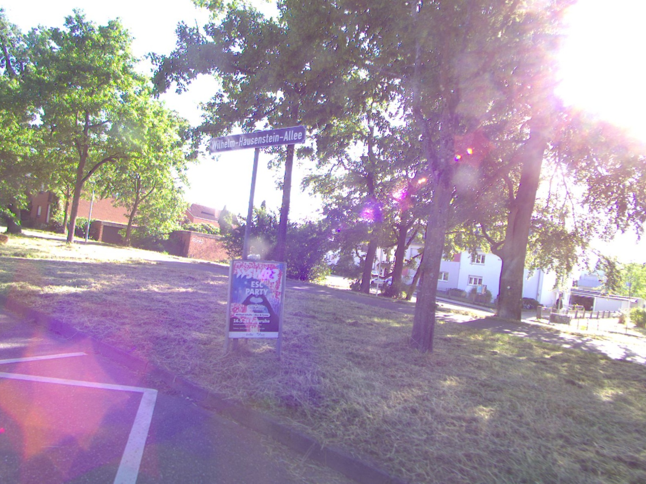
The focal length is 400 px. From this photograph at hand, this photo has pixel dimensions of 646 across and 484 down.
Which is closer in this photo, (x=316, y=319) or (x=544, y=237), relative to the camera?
(x=316, y=319)

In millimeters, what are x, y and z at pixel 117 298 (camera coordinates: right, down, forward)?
(-4097, 1075, 7716)

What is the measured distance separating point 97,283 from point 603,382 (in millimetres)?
9986

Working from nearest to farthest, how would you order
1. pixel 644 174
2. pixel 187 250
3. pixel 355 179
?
1. pixel 644 174
2. pixel 355 179
3. pixel 187 250

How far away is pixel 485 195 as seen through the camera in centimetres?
1771

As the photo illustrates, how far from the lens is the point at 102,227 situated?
39548mm

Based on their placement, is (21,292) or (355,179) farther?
(355,179)

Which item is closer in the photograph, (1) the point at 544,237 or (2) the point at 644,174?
(2) the point at 644,174

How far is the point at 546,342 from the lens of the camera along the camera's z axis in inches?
418

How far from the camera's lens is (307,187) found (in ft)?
80.1

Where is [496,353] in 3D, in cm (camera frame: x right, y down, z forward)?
(320, 198, 749)

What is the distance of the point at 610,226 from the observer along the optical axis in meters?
18.2

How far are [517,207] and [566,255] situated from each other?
22.4 feet

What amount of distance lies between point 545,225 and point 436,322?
1290 cm

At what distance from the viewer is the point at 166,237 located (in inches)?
1222

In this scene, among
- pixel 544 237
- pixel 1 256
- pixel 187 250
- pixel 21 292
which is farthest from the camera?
pixel 187 250

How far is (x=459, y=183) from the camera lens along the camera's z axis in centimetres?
583

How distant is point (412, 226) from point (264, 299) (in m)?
22.7

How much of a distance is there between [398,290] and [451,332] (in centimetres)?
1499

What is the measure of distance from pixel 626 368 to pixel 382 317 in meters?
5.03

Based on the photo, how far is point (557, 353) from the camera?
910cm

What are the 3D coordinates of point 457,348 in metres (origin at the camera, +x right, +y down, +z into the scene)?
(2.43, 1.86, 7.31)

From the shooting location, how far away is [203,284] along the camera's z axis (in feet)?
39.4
